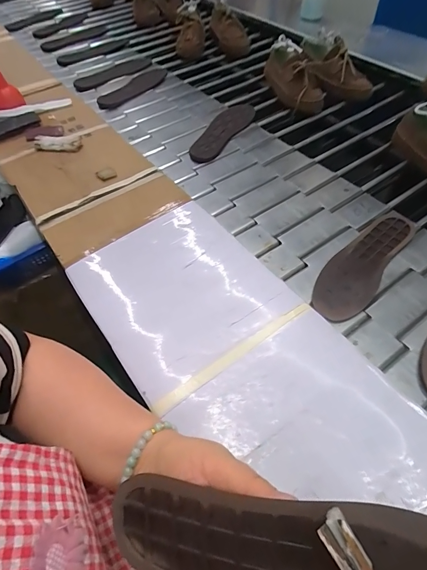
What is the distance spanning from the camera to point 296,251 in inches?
22.77

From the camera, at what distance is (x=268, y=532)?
0.652 feet

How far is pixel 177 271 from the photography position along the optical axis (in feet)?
1.68

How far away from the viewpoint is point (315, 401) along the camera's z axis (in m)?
0.39

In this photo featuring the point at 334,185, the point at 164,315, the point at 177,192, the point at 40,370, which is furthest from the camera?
the point at 334,185

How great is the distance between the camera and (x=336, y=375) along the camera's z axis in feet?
1.33

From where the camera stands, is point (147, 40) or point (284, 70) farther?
point (147, 40)

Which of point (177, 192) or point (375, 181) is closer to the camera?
point (177, 192)

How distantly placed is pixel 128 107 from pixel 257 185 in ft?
1.56

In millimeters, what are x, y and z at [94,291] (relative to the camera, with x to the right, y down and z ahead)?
(-179, 9, 501)

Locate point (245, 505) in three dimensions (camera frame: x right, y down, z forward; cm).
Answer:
(1.9, 13.4, 20.2)

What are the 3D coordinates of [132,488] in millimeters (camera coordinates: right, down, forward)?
(-57, 142, 234)

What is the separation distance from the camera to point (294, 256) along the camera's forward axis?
57.4cm

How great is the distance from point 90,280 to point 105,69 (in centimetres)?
89.8

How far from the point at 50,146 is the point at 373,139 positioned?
71.2 centimetres

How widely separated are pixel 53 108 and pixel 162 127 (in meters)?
0.27

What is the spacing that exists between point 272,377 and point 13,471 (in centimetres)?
27.8

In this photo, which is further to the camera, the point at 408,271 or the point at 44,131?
the point at 44,131

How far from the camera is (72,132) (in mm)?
744

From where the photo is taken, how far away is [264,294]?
477 mm

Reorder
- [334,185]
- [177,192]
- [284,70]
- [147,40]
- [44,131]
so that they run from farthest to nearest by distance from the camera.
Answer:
[147,40], [284,70], [44,131], [334,185], [177,192]

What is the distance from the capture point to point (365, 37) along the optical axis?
3.319 feet

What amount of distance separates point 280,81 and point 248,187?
0.40 m
